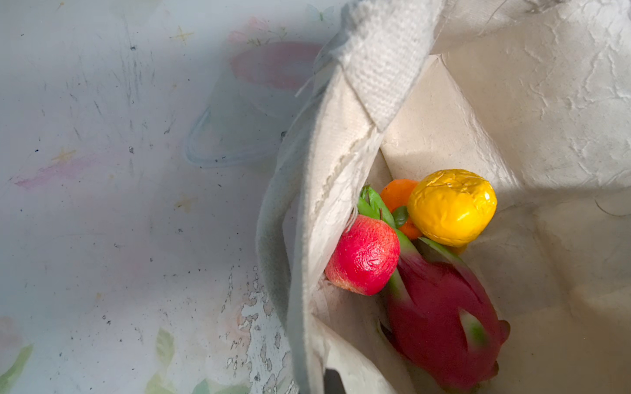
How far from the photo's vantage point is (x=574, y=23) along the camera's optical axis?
0.175 m

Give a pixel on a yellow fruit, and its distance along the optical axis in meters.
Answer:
[450,206], 0.211 meters

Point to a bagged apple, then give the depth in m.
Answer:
[362,261], 0.180 m

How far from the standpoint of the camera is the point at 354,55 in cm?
7.8

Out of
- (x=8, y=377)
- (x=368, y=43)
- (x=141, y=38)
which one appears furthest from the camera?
(x=141, y=38)

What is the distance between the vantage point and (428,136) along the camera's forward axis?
29.0 centimetres

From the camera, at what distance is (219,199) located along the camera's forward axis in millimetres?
324

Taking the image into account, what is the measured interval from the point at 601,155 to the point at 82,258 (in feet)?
1.465

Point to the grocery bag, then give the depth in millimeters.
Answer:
[568,87], 198 millimeters

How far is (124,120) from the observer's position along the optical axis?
0.340 m

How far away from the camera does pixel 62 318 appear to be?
268mm

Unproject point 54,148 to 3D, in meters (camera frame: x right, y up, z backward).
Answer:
(-0.276, 0.048, -0.318)

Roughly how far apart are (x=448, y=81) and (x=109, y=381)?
1.316ft

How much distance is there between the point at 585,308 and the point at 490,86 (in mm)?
194

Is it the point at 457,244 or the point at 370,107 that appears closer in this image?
the point at 370,107

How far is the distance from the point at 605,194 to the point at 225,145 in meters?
0.365

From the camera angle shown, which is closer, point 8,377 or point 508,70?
point 508,70

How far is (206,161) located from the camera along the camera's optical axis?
336 millimetres

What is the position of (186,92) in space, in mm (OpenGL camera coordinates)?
(-156, 117, -362)

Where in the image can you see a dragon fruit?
(441,322)

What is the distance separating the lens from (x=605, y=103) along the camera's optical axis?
189 millimetres
